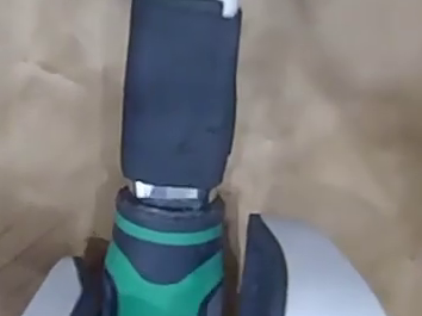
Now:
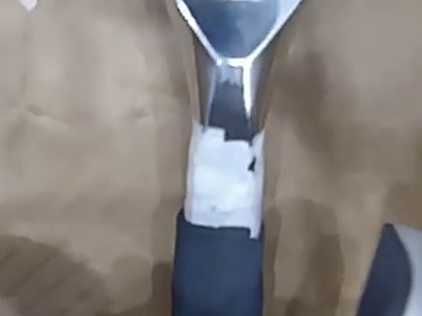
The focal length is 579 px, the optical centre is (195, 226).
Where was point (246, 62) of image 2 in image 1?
moved
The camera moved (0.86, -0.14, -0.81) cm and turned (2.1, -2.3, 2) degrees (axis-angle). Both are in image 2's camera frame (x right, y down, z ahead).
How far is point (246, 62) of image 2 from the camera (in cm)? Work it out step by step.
Same point in image 1: it moved, so can't triangulate
Depth ≈ 9.7 cm
